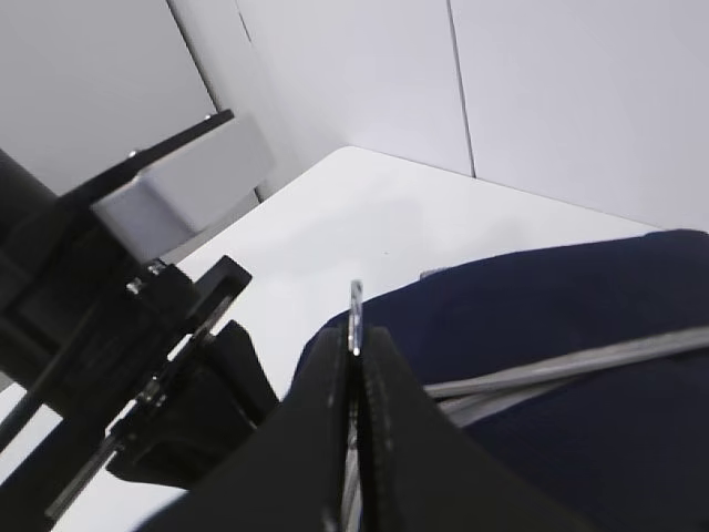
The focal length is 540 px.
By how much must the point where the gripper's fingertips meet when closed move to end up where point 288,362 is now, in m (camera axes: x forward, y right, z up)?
(0.443, -0.070, -0.096)

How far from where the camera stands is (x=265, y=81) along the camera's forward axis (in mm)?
1019

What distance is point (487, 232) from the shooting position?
64.6cm

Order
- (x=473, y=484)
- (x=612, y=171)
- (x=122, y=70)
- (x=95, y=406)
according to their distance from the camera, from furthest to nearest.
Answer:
(x=122, y=70) > (x=612, y=171) > (x=95, y=406) > (x=473, y=484)

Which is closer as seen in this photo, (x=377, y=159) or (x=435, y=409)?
(x=435, y=409)

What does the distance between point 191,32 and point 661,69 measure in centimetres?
92.3

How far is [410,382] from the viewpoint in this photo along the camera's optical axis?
0.091 metres

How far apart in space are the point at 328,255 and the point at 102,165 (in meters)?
0.616

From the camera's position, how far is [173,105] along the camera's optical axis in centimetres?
114.8

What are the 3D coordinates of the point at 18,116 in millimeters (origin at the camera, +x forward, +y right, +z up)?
(939, -580, 221)

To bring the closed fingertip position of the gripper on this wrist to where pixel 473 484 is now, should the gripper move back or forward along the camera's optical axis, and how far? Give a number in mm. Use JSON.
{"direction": "back", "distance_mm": 57}

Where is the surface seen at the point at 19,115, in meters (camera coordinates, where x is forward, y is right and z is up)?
(0.940, -0.579, 0.223)

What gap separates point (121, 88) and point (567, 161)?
0.848 metres

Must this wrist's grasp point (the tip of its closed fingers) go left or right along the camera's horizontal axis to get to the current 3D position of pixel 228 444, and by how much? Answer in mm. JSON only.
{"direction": "left", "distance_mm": 54}

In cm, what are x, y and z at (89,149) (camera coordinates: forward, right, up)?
(104.5, -51.1, 18.5)

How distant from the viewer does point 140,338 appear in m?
0.209

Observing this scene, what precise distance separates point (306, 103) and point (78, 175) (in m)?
0.465

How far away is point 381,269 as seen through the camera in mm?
648

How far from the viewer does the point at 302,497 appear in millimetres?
62

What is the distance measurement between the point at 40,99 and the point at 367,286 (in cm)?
71.9

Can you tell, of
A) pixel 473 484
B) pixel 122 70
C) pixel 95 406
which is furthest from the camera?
pixel 122 70

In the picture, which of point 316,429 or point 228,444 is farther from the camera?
point 228,444

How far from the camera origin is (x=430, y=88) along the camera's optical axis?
701 mm

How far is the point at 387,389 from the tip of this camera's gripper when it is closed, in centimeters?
3.3

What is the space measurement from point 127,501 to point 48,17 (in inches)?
32.43

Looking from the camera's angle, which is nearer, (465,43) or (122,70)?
(465,43)

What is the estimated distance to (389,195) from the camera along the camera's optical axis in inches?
30.42
